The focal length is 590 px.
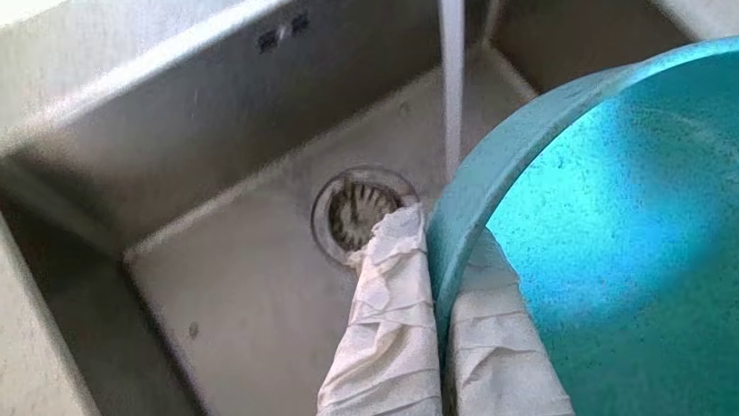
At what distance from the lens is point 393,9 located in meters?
0.561

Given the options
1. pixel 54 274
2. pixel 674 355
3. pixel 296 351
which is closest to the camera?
pixel 674 355

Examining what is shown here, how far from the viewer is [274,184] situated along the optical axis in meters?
0.631

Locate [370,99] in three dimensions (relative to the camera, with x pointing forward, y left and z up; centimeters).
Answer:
(65.2, -0.1, 11.6)

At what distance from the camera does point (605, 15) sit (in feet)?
1.751

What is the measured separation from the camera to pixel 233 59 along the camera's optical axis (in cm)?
49.0

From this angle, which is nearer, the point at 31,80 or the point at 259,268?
the point at 31,80

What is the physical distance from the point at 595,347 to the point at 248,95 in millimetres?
418

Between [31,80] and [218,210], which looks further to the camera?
[218,210]

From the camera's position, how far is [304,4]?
490mm

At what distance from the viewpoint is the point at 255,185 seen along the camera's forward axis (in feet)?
2.065

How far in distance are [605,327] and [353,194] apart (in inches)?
17.95

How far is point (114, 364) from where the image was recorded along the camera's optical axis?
422 mm

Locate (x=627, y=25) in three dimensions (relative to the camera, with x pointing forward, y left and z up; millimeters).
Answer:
(518, -221, 155)

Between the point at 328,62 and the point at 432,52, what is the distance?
13.9 centimetres

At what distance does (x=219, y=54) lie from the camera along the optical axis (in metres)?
0.475

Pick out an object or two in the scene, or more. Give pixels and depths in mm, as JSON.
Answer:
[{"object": "drain", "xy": [357, 210], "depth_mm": 619}]

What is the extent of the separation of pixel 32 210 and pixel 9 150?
53 mm
